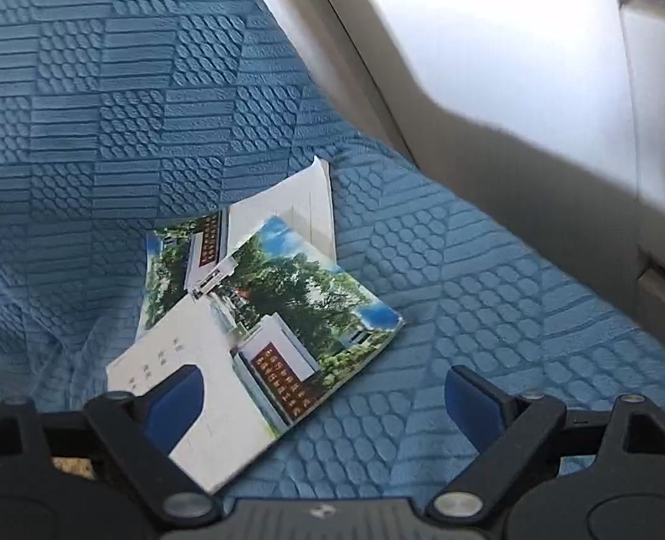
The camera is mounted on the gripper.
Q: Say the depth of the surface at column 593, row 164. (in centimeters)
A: Around 27.0 cm.
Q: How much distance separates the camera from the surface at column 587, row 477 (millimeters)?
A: Around 58 mm.
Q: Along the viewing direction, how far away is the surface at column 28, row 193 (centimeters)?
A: Around 34.7 cm.
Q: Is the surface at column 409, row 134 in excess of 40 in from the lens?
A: Nope.
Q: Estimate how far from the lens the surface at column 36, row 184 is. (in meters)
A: Around 0.346 m.
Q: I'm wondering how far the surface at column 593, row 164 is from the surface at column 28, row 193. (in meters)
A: Around 0.456 m.
